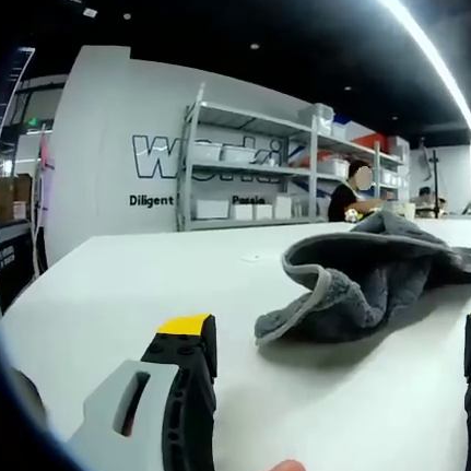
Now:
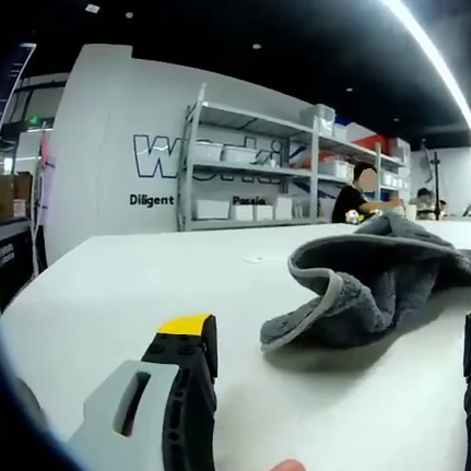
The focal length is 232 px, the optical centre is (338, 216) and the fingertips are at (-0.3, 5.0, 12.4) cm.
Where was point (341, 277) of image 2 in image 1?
[330, 272]
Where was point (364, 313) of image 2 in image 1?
[353, 308]
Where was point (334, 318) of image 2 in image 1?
[324, 313]
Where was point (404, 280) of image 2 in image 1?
[396, 277]
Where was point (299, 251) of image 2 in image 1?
[293, 249]
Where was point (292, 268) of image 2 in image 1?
[285, 265]
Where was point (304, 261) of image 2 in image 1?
[297, 258]
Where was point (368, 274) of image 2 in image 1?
[360, 271]
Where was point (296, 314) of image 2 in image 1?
[288, 308]
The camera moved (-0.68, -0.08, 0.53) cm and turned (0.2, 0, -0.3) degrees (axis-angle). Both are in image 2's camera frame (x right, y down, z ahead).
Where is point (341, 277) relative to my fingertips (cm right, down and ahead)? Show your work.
In image 1: (330, 272)
Lens distortion: small
Without the rotation = (330, 272) rotated by (-0.2, 0, 0.3) degrees = (330, 273)
Parallax in x = 330 - 341 = -11 px
Pixels from centre = 330 - 338 = -8 px
Depth = (focal length * move right - pixels from centre * move ahead) / parallax = (232 * (-0.68) - (-8) * 0.53) / (-11) = (-157.76 - (-4.24)) / (-11) = -153.52 / (-11) = 14.0 cm
Right of the camera = (x - centre x) * depth / focal length = (341 - 338) * 14.0 / 232 = 0.2 cm
Down from the camera = (y - centre y) * depth / focal length = (277 - 216) * 14.0 / 232 = 3.7 cm
From the fingertips = (right, down, depth) - fingertips = (0.2, 3.7, 14.0) - (-0.3, 5.0, 12.4) = (0.5, -1.3, 1.6) cm
Between the fingers? no
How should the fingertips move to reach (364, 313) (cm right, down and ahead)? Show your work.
In image 1: (353, 308)
Lens distortion: too large to triangulate
Estimated depth ~ 14.6 cm
Right of the camera ~ 1.8 cm
Down from the camera ~ 6.5 cm
From the fingertips = (right, down, depth) - fingertips = (1.8, 6.5, 14.6) - (-0.3, 5.0, 12.4) = (2.1, 1.5, 2.2) cm
Between the fingers? no
